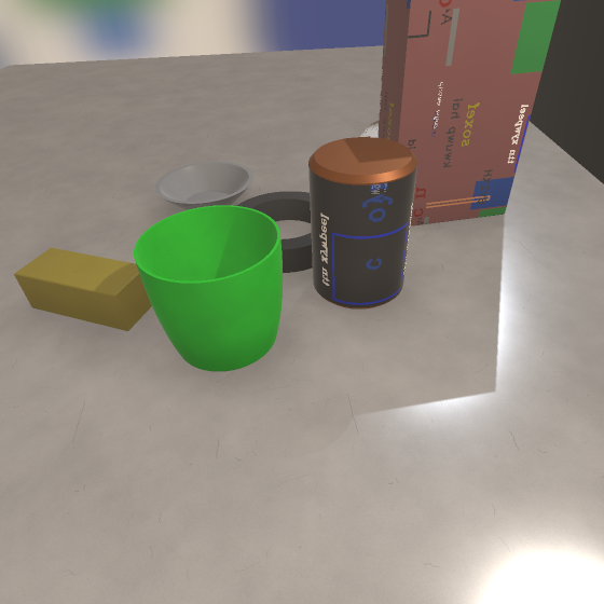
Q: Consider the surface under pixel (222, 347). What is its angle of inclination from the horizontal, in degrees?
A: 82
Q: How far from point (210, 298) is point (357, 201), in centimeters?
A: 11.2
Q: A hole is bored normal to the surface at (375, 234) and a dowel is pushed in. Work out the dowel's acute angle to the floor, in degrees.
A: 0
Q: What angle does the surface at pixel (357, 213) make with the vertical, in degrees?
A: 0
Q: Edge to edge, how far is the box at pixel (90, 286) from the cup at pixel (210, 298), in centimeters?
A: 3.0
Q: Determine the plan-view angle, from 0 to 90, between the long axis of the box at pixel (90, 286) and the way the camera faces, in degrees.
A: 68
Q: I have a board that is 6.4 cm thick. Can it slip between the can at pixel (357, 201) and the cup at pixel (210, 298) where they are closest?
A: nope
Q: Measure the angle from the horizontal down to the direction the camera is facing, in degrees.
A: 39
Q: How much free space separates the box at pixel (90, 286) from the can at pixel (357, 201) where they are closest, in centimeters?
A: 12.8
